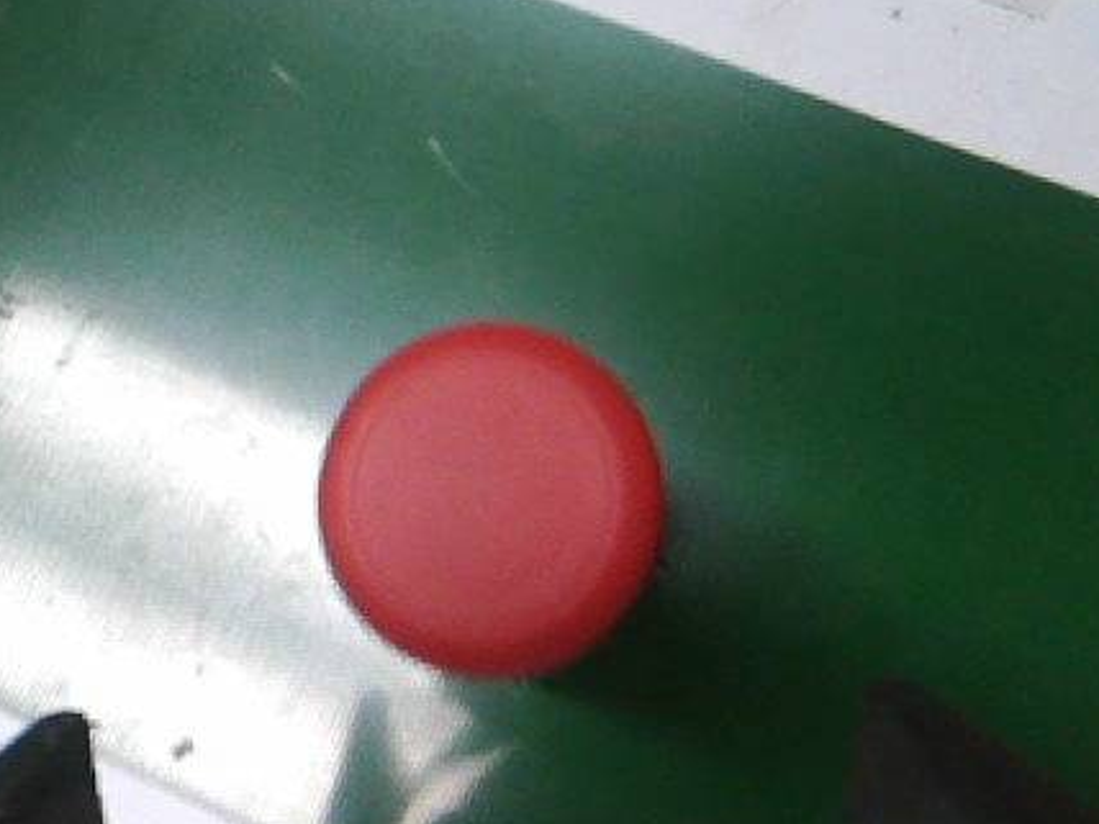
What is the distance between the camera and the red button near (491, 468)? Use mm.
130 mm
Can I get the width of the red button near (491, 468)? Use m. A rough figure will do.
0.04 m
